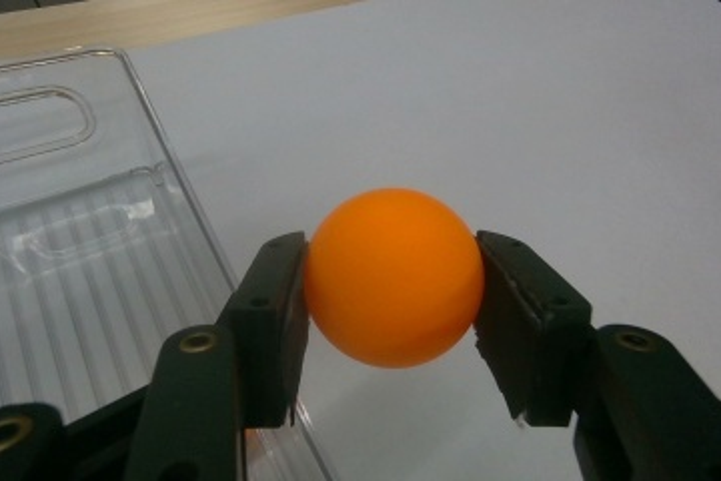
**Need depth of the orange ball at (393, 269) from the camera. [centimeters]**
7.0cm.

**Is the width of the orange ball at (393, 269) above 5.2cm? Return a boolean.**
False

